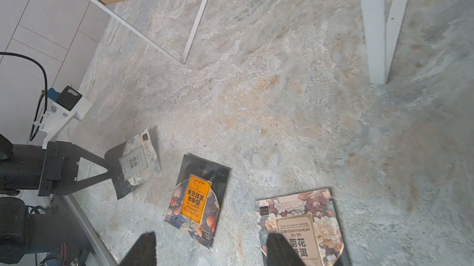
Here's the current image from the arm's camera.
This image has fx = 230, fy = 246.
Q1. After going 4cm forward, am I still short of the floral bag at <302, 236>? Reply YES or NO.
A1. YES

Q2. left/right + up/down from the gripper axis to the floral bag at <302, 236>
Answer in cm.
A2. 8.7cm to the right / 11.1cm down

